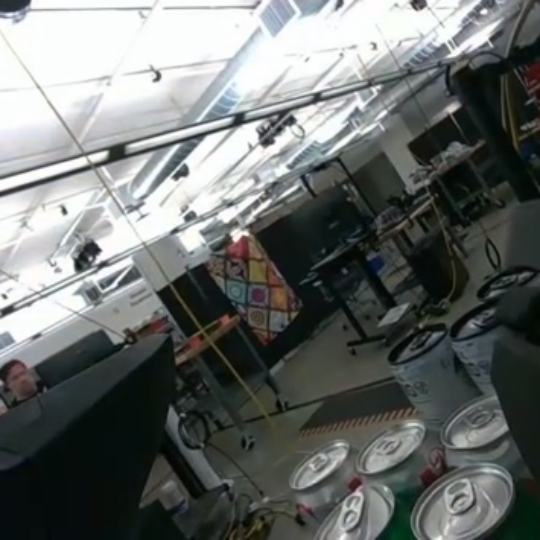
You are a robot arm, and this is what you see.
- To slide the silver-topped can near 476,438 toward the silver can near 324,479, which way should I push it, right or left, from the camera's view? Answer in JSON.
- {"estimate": "left"}
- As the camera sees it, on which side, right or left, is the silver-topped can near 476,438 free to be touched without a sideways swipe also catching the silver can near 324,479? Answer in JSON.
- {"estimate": "right"}
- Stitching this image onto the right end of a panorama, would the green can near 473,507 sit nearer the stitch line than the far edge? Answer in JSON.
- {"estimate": "no"}
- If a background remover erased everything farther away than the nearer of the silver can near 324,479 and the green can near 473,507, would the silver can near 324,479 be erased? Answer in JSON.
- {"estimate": "yes"}
